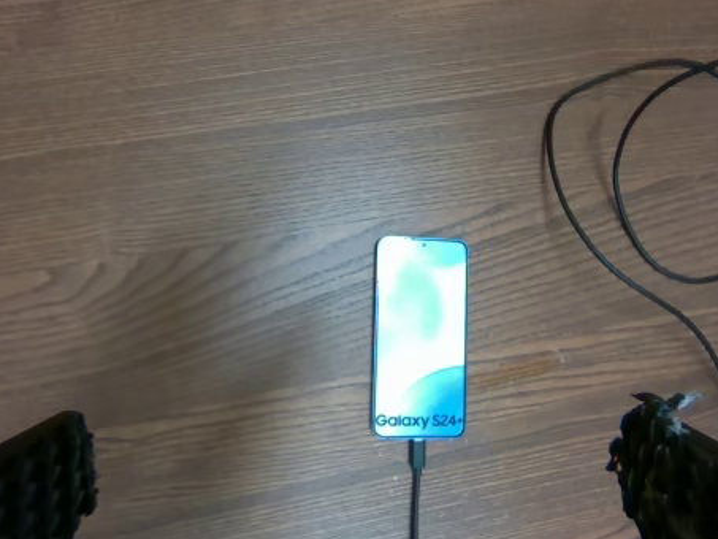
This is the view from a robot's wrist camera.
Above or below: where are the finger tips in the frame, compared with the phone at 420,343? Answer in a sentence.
The finger tips appear below the phone at 420,343 in the frame.
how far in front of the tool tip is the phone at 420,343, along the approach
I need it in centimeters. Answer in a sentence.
The approach-axis offset between the TCP and the phone at 420,343 is 26.9 cm.
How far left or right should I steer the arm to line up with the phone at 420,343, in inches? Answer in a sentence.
The lateral move that lines the hand up with the phone at 420,343 is 2.5 in to the right.
